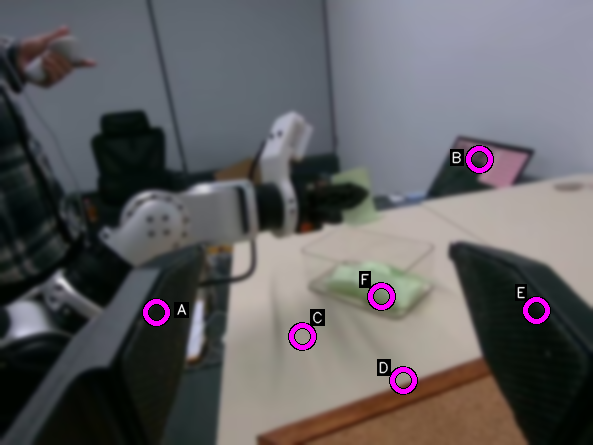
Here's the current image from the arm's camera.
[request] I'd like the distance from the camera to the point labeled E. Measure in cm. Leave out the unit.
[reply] 6.7
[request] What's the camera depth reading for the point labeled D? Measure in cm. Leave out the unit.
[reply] 30.6
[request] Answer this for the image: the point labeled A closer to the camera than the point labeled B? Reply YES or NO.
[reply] YES
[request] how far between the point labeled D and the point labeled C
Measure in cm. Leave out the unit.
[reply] 11.6
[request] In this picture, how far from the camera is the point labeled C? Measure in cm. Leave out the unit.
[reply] 38.7
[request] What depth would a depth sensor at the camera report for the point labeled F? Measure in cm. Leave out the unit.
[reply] 41.3
